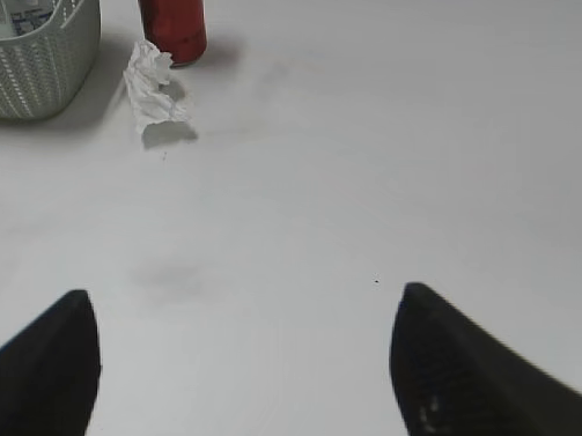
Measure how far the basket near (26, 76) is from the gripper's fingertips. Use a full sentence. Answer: Right now, the basket is 0.392 metres from the gripper tips.
